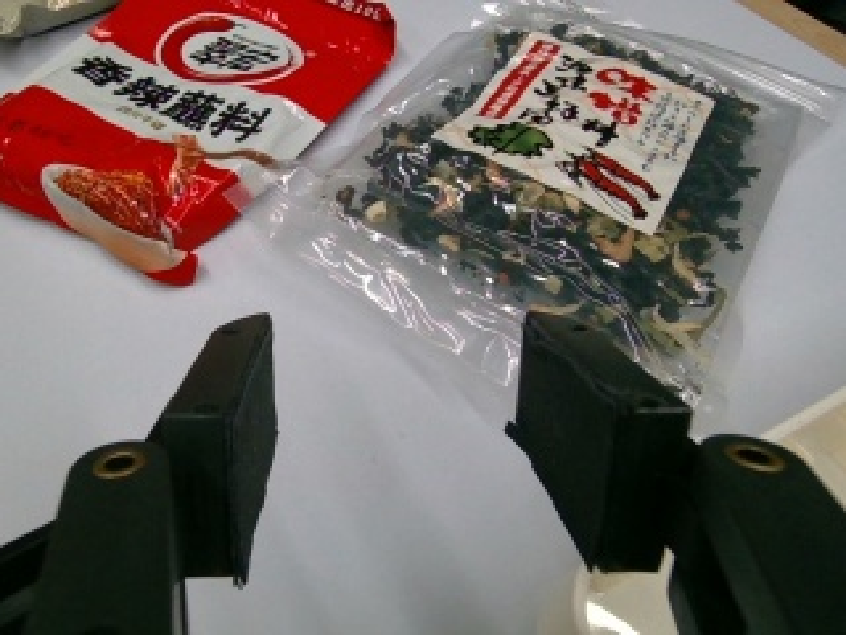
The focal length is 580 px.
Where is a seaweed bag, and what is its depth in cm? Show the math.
Location: (553, 183)
Edge pixels: (383, 100), (742, 271)
Apparent size = sqrt((742 - 383)**2 + (271 - 100)**2) = 398 px
True size ~ 17.5 cm
Distance from the camera = focal length * true size / apparent size = 580 * 17.5 / 398 = 25.5 cm
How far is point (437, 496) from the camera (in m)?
0.19
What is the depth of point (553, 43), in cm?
30.4
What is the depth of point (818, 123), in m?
0.30
